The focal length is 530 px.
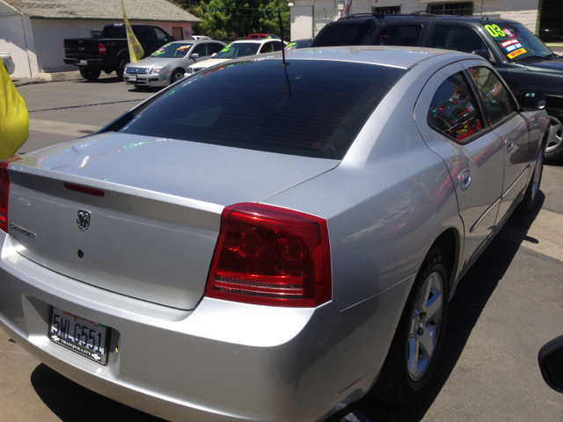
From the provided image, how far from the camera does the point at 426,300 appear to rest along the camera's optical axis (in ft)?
8.46

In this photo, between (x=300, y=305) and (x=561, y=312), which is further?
(x=561, y=312)

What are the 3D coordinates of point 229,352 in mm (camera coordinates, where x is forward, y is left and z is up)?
(1743, 172, -468)

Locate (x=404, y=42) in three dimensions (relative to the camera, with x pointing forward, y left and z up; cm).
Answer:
(794, -184, 253)

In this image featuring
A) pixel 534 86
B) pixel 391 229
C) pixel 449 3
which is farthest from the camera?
pixel 449 3

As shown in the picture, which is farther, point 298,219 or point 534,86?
point 534,86

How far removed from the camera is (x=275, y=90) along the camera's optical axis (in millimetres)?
2807

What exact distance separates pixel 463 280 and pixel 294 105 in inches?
86.5

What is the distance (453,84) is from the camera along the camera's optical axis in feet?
10.4

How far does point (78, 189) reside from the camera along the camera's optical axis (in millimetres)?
2053

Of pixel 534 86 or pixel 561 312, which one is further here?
pixel 534 86

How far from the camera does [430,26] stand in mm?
7672

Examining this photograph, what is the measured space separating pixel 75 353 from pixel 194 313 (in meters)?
0.62

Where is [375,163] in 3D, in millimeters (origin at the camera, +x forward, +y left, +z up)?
(2277, -403, 206)

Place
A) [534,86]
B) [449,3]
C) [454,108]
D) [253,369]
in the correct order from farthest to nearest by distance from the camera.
[449,3], [534,86], [454,108], [253,369]

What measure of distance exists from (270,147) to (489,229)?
1858 millimetres

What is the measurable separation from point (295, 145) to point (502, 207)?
2067 mm

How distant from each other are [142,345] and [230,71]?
6.21 feet

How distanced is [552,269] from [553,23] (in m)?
17.7

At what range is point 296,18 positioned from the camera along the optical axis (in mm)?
24672

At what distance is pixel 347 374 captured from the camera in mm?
1971

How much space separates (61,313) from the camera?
2121 mm

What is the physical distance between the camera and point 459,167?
109 inches
